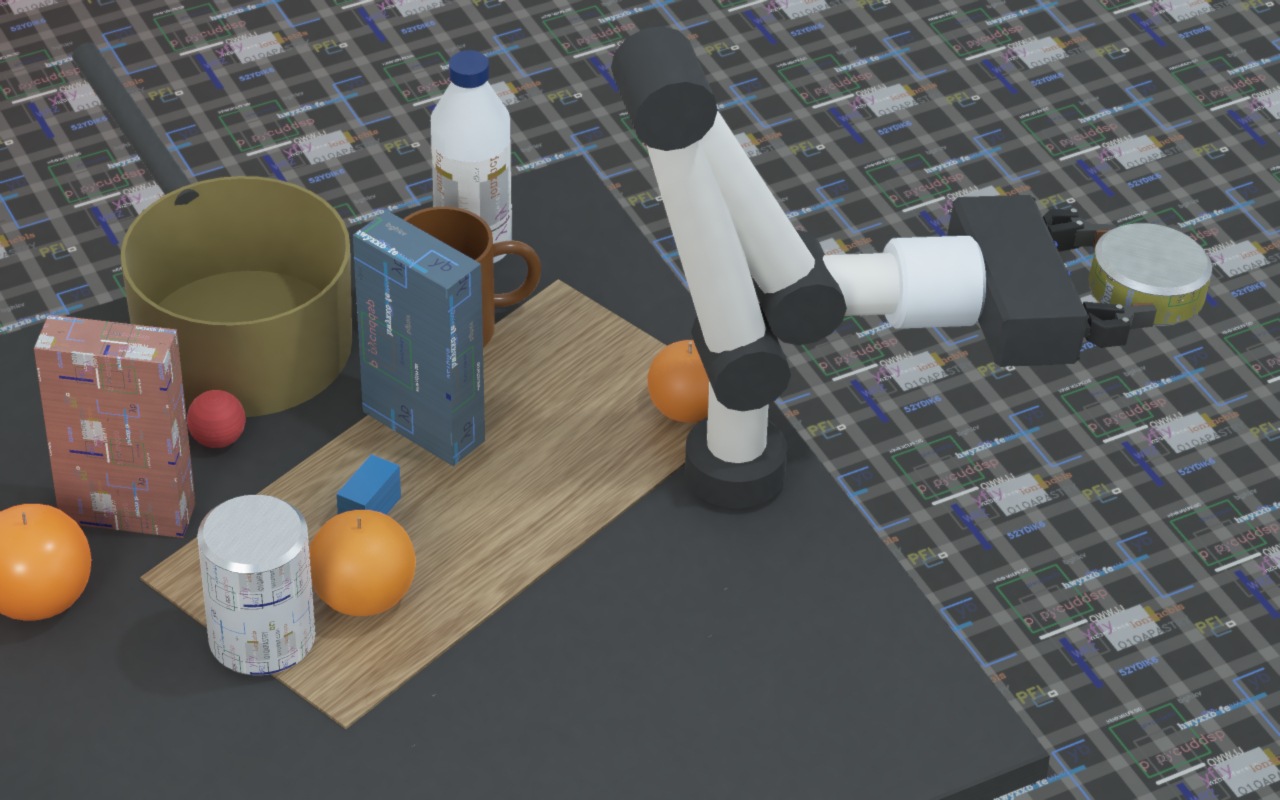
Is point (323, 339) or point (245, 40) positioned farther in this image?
point (245, 40)

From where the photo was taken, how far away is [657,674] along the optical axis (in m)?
2.349

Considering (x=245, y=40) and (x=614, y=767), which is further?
(x=245, y=40)

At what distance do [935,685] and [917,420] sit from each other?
1.501m

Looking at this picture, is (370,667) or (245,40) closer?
(370,667)

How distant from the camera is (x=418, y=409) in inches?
97.61

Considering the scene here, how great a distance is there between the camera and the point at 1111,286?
242.7cm

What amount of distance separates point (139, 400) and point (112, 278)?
166.9 centimetres

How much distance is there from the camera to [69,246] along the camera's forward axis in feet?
13.218

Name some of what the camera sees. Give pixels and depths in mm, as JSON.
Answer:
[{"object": "ball", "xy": [216, 419], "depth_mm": 2476}, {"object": "bottle", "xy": [473, 146], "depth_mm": 2574}]

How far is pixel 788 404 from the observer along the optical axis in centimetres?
384.8

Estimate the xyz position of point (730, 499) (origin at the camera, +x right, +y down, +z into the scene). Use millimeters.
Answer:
(65, 72, 2453)

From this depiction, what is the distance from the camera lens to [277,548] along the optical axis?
2.275 meters

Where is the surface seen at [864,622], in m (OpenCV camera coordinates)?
(0.158, 0.157, 2.387)

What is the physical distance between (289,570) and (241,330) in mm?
257

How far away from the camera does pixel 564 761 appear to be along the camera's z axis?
2.290m

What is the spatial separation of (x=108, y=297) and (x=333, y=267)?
142.2 centimetres

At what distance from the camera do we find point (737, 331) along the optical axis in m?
2.358
